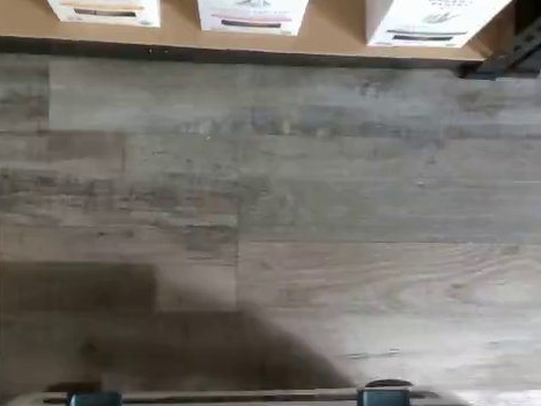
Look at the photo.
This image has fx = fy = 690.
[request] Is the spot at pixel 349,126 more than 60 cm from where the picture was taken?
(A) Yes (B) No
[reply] (A) Yes
